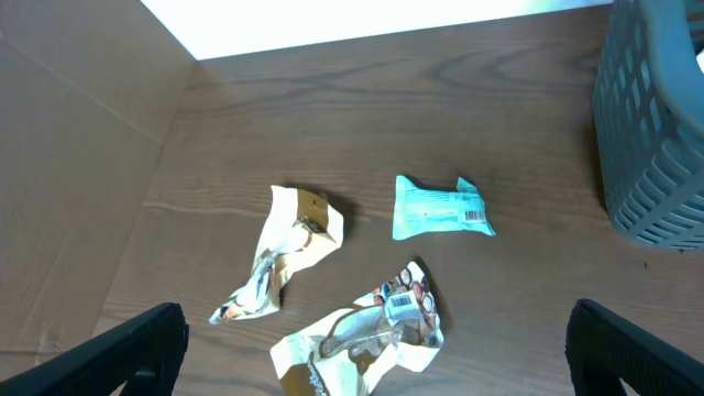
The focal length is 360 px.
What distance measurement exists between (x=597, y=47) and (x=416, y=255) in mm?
390

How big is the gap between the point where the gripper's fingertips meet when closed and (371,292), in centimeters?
38.2

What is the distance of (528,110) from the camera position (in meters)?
0.494

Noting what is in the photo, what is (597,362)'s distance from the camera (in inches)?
3.23

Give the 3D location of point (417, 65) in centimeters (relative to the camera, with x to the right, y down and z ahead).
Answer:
(10.3, -21.9, 58.6)

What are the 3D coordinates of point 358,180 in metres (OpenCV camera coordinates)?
(0.005, -0.026, 0.537)

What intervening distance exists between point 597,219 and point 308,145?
419 mm

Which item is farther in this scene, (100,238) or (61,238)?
(100,238)

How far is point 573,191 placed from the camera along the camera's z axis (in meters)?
0.435

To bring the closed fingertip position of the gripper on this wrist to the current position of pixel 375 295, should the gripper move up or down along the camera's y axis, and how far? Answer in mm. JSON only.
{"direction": "down", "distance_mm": 91}

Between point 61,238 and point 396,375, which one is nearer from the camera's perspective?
point 396,375

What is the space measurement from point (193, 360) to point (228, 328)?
2.71 inches

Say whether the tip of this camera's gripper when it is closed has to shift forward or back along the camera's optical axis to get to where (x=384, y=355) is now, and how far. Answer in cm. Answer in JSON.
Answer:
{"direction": "forward", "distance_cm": 31.2}

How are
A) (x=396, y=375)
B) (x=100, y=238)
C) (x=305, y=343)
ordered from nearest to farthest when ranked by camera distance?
1. (x=396, y=375)
2. (x=305, y=343)
3. (x=100, y=238)

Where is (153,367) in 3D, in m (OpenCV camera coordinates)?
(-0.049, 0.041, 0.085)

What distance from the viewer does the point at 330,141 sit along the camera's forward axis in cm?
58.2

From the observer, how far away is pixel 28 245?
50.4 cm

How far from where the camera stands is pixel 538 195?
0.447 meters

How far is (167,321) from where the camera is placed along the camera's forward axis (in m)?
0.087

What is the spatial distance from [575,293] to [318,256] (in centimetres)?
31.1

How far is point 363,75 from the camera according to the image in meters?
0.615

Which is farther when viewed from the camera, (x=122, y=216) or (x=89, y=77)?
(x=122, y=216)

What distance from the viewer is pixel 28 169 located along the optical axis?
0.502 metres

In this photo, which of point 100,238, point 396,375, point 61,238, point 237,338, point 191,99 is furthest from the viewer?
point 191,99

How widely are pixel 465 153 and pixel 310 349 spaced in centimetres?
33.5

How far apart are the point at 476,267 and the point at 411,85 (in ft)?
1.003

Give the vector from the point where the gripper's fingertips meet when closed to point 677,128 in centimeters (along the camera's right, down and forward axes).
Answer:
(19.3, -7.6, 11.6)
